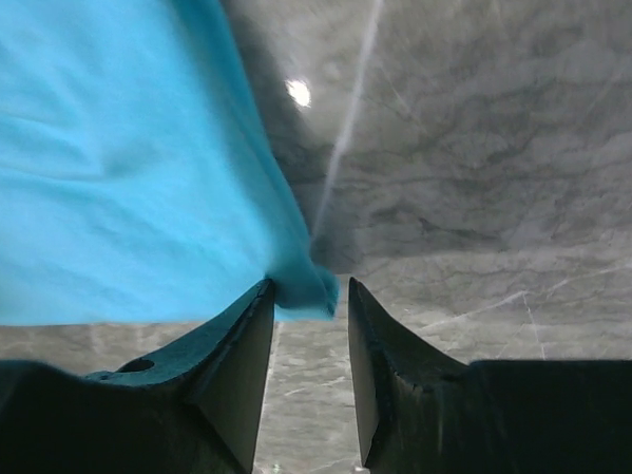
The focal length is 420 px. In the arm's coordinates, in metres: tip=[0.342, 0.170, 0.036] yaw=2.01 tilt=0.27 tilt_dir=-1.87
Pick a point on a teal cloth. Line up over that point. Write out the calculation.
Teal cloth: at (136, 201)
Spot straight below the gripper: (315, 272)
Gap right in the image ≈ -0.066 m
Gap up in the image ≈ 0.024 m
Image right, in the arm's axes = (cos(yaw), sin(yaw)) = (cos(2.01), sin(2.01)) = (-0.425, 0.905)
Image up, in the arm's axes = (-sin(yaw), cos(yaw)) = (-0.905, -0.425)
Move = gap right * image right + gap up * image up = -0.066 * (-0.425, 0.905) + 0.024 * (-0.905, -0.425) = (0.006, -0.070) m
Target = tip + move = (0.342, 0.170) + (0.006, -0.070) = (0.348, 0.100) m
Length of the move = sqrt(0.006^2 + (-0.070)^2) = 0.070 m
Lined up before moving (within 0.02 m)? 0.070 >= 0.02, so no
